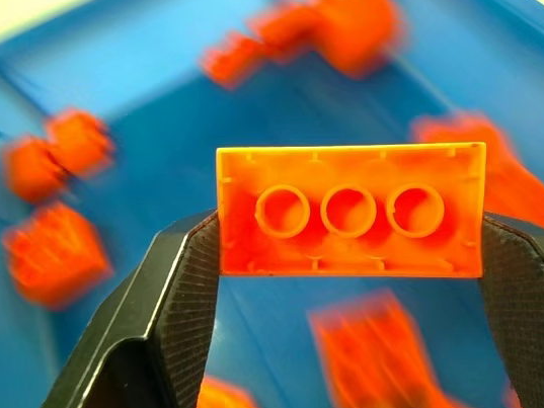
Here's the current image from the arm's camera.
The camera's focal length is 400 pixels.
| depth reading for the orange brick near [351, 210] | 9.2 cm |
| sensor-to-spot at pixel [425, 207] distance | 8.9 cm |
| viewer distance to the spot at pixel [176, 306] | 6.6 cm |
| the spot at pixel [345, 395] depth value | 12.9 cm |
| distance the orange brick near [351, 210] to the spot at pixel [176, 306] | 4.6 cm |
| distance camera to the spot at pixel [69, 206] | 20.4 cm |
| camera range to the spot at pixel [50, 105] | 20.5 cm |
| camera range to the spot at pixel [255, 32] | 21.9 cm |
